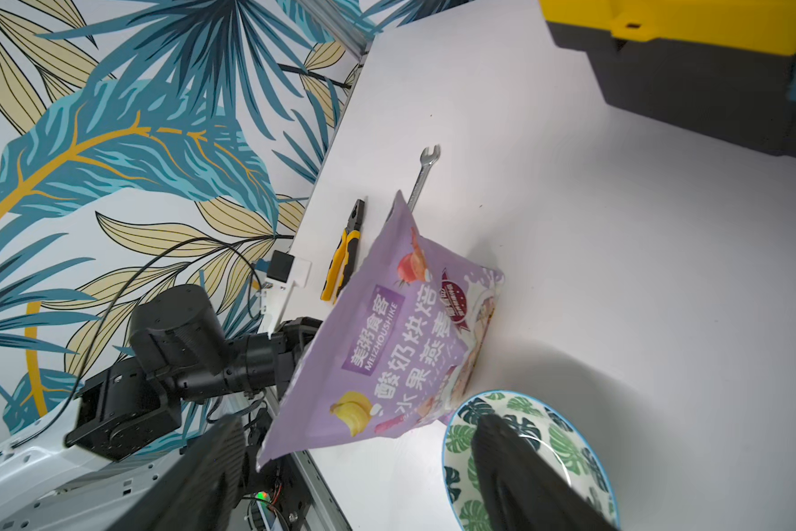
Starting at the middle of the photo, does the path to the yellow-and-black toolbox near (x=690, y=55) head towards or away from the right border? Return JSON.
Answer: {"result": "towards"}
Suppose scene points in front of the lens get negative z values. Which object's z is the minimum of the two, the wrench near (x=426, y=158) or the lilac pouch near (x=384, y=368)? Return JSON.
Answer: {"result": "the wrench"}
